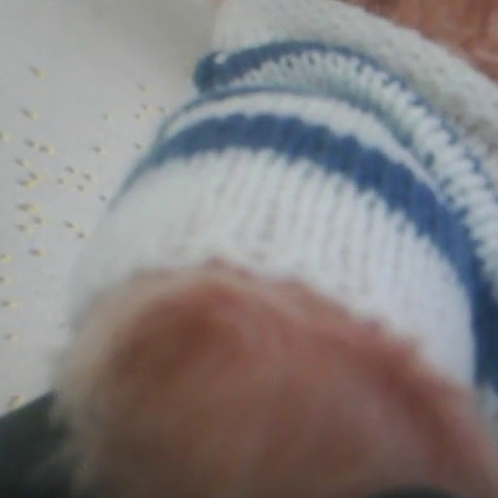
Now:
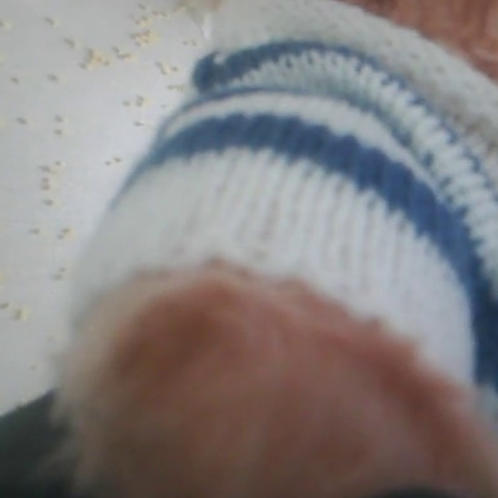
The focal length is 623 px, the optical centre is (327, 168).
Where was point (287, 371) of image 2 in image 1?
moved
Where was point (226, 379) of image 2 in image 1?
moved
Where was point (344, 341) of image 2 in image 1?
moved
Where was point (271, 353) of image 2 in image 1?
moved
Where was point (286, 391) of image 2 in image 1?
moved
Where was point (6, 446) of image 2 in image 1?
on the gripper
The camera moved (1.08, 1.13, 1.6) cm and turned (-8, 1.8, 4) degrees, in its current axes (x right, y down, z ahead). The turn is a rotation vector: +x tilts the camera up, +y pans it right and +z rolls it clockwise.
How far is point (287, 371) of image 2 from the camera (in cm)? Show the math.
Same point in image 1: it moved, so can't triangulate
Estimated depth: about 6.2 cm
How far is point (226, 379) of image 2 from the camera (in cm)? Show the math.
Same point in image 1: it moved, so can't triangulate
Estimated depth: about 6.2 cm
